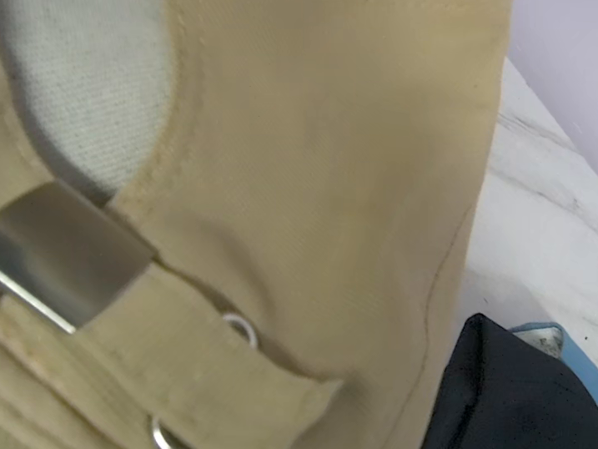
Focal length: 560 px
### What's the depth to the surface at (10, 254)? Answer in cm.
8.6 cm

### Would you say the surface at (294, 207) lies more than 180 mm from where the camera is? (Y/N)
N

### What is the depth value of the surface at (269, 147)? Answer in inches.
5.0 in

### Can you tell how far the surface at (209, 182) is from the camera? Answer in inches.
4.6 in

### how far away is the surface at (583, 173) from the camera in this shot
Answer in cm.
47.7 cm

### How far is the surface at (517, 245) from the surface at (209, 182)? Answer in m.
0.353 m

